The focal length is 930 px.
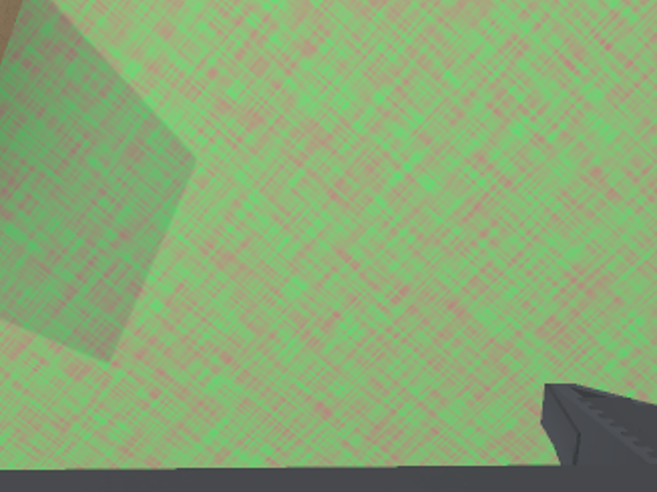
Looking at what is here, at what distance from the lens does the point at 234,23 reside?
243 millimetres

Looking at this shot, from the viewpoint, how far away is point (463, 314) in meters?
0.27

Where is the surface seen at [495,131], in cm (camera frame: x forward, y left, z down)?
(25.5, -4.4, -3.1)

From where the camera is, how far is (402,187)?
0.26m

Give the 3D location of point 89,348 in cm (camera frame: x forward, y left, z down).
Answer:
(27.1, 7.1, 3.0)

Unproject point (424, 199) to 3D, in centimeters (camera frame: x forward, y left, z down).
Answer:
(26.0, -2.6, -1.3)

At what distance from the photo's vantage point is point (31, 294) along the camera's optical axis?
265mm

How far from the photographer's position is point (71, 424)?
278 mm

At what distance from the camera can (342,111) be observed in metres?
0.25

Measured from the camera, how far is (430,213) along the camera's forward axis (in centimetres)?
26.1

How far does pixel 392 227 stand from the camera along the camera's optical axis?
262mm

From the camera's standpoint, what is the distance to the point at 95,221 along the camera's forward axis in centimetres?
25.9
